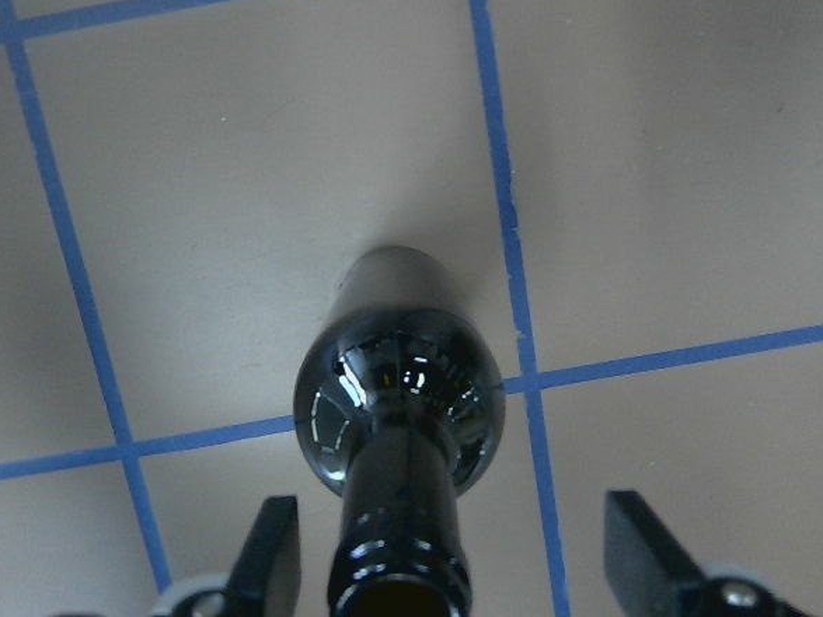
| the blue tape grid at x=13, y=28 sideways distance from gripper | 0.213 m left. |
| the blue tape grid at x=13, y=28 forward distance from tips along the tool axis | 0.190 m. |
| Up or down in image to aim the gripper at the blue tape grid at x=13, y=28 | Up. |
